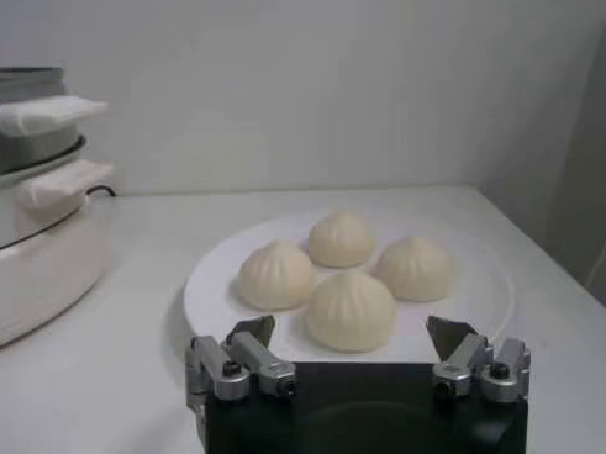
### How far back is the white plate at column 485, row 289 relative to the point at column 597, row 399, as seen by the camera?
about 87 mm

### How far from the camera would you say the point at column 303, row 401 is?
about 119 mm

### Is the point at column 460, row 185 nearer the camera than the point at column 363, row 239 is?
no

### In terms of depth, which comes first from the camera: the point at column 558, row 330 or the point at column 209, row 24?
the point at column 558, row 330

### is the point at column 0, row 422 further away than 200 mm from cam
yes

